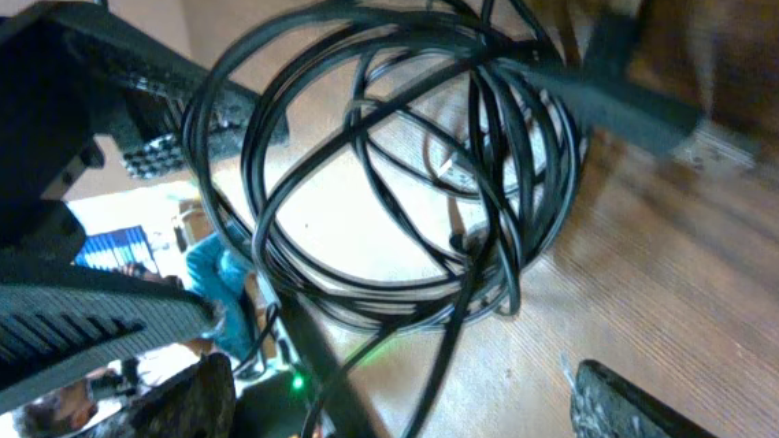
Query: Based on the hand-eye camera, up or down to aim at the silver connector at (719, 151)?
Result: Up
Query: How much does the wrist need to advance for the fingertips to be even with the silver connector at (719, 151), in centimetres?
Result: 3 cm
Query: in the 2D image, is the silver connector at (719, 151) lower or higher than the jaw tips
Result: Higher
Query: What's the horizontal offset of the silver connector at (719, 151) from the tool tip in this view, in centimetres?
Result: Right: 7 cm
